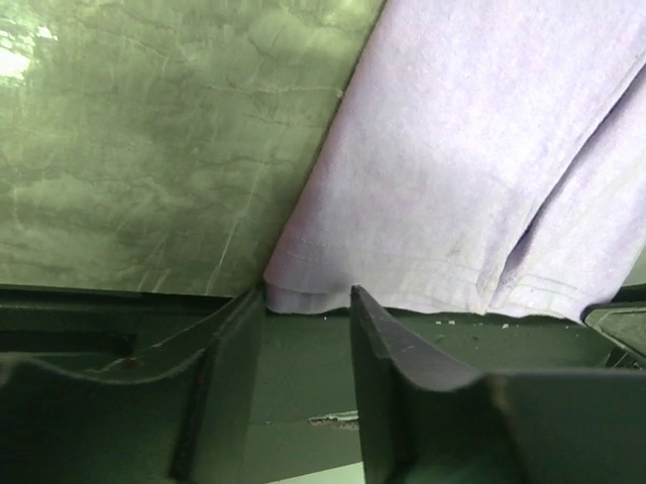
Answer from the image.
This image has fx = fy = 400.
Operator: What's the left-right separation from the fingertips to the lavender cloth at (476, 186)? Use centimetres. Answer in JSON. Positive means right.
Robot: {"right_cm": 7.1}
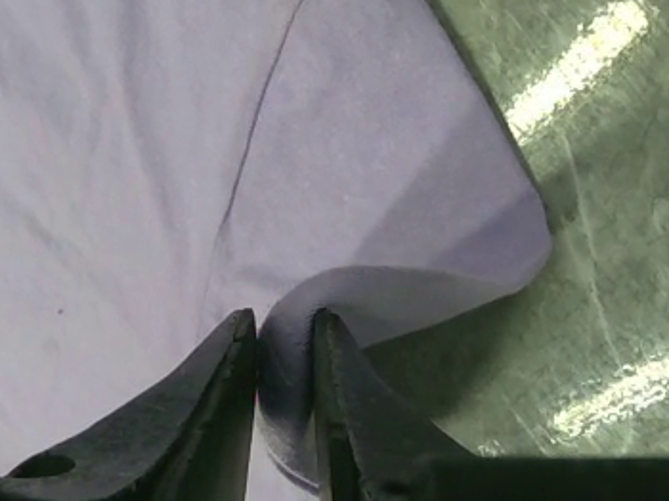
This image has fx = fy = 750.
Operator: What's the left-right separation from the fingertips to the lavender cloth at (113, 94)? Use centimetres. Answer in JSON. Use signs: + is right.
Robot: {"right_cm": -7.1}
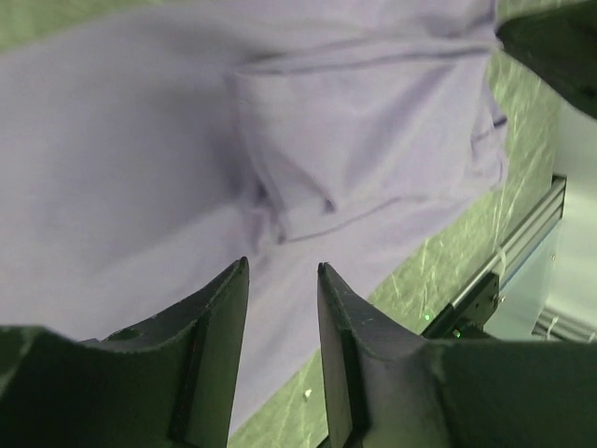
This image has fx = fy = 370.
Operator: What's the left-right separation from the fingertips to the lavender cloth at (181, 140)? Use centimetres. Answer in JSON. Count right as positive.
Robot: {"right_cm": -4.8}
